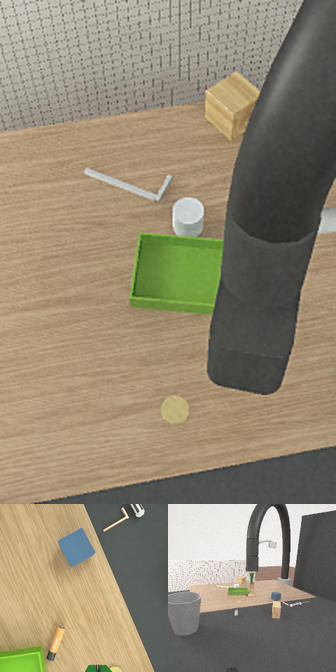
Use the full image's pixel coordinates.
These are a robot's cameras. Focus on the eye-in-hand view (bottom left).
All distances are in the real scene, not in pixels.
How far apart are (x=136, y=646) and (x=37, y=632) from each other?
0.135m

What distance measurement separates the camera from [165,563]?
233 mm

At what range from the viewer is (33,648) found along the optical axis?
0.729 ft

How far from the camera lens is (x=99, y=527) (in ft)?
0.740

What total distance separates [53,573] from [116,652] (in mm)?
136

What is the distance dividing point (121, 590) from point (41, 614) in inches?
4.36

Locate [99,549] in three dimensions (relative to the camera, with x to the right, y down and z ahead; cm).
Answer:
(2.0, -5.1, 22.7)

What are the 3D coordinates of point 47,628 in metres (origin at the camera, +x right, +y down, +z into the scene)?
(-0.047, 0.054, 0.227)

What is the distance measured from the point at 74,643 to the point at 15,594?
0.101 meters

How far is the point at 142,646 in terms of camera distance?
23.7cm

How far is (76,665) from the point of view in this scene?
23.2 centimetres

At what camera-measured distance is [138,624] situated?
23.5 centimetres

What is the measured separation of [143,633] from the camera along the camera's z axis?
0.236 metres

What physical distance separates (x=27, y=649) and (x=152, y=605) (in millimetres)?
174

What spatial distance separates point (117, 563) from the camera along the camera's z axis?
9.03 inches

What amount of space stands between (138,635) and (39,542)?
180 mm

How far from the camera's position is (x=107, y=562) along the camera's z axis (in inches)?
8.98

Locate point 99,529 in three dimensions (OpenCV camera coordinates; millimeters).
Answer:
(20, -75, 226)
